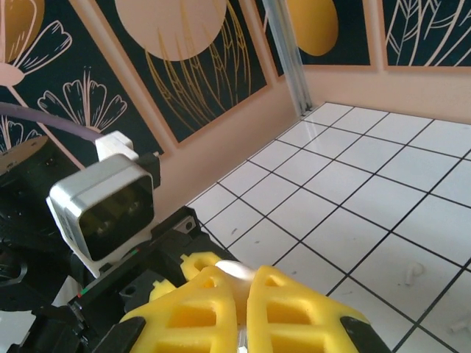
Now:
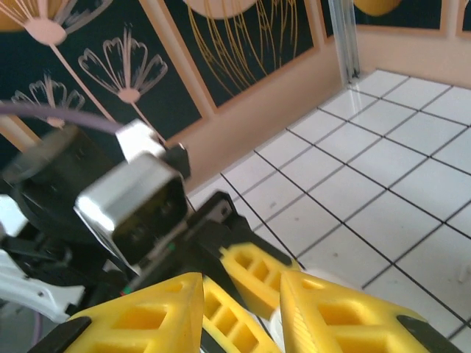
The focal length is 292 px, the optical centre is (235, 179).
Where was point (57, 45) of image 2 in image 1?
[14, 86]
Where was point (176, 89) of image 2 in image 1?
[136, 126]
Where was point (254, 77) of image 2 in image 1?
[213, 113]
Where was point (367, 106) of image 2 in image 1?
[319, 134]
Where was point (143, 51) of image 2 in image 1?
[103, 91]
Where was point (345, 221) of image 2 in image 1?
[302, 239]
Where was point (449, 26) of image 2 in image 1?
[377, 62]
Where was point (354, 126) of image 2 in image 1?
[308, 153]
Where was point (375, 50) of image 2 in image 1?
[322, 85]
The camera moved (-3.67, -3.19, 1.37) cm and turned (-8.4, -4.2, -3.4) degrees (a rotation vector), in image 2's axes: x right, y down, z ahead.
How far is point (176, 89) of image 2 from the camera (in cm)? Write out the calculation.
In image 1: (136, 126)
Lens distortion: small
Without the rotation = (136, 126) rotated by (8.4, 4.2, 3.4) degrees = (161, 77)
Disparity in x = 161 - 176 = -15 px
Pixels from centre = 161 - 235 = -74 px
Depth = (focal length · move right - pixels from centre · move ahead) / disparity = (292 · (-3.67) - (-74) · 1.37) / (-15) = (-1071.64 - (-101.38)) / (-15) = -970.26 / (-15) = 64.7 cm
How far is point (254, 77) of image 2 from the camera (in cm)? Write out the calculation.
In image 1: (213, 113)
Lens distortion: small
Without the rotation = (213, 113) rotated by (8.4, 4.2, 3.4) degrees = (239, 66)
Disparity in x = 239 - 254 = -15 px
Pixels from centre = 239 - 235 = 4 px
Depth = (focal length · move right - pixels from centre · move ahead) / disparity = (292 · (-3.67) - 4 · 1.37) / (-15) = (-1071.64 - 5.48) / (-15) = -1077.12 / (-15) = 71.8 cm
